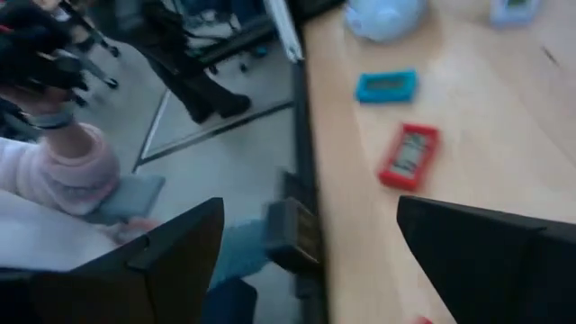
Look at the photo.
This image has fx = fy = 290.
what depth is the spot at (113, 76) at

Approximately 369.0 centimeters

what depth is the spot at (400, 219) at

Approximately 10.8 centimeters

what depth is the spot at (499, 42) at

Approximately 30.4 centimeters

what depth is the spot at (425, 246) at

Approximately 9.1 centimeters

